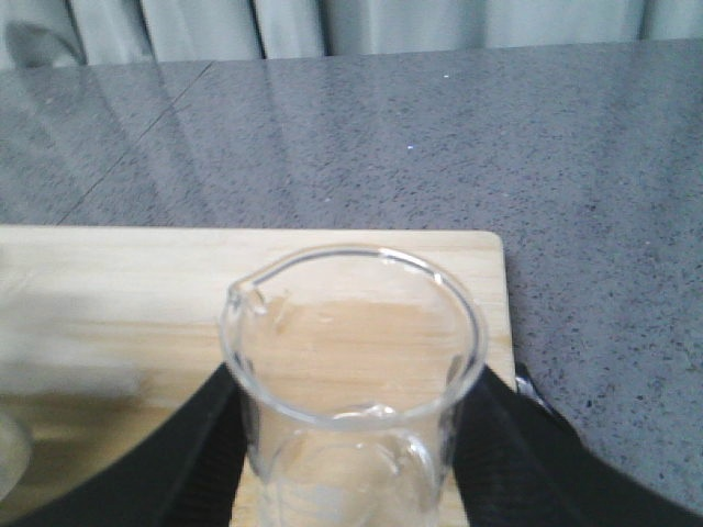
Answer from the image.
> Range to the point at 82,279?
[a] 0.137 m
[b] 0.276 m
b
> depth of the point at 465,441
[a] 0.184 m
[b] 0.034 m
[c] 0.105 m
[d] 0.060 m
c
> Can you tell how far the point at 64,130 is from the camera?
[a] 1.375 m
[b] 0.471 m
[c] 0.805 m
b
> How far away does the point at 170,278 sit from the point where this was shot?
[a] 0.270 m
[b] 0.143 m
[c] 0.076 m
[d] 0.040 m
a
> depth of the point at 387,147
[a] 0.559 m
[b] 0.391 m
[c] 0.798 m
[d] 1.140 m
b
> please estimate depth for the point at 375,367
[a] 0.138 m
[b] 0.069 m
a
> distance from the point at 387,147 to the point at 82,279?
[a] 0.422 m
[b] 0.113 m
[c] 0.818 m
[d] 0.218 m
d
